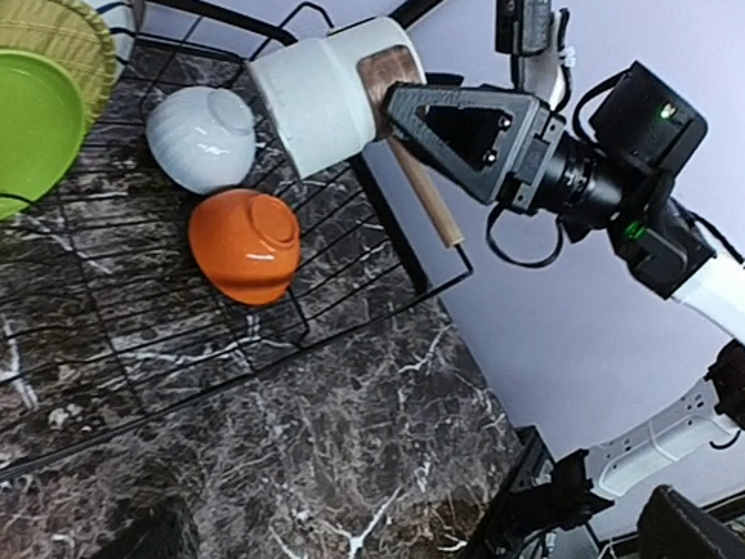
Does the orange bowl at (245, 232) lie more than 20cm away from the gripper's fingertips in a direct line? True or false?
True.
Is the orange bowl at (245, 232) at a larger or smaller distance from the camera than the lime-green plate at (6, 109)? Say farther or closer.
Farther.
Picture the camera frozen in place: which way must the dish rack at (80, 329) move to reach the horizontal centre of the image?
Right.
